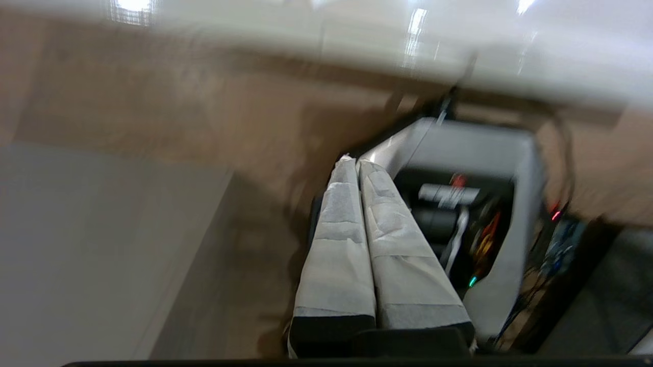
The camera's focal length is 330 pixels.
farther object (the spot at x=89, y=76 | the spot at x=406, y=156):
The spot at x=89, y=76.
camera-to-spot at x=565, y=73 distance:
855 mm.
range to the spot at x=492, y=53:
828 mm.
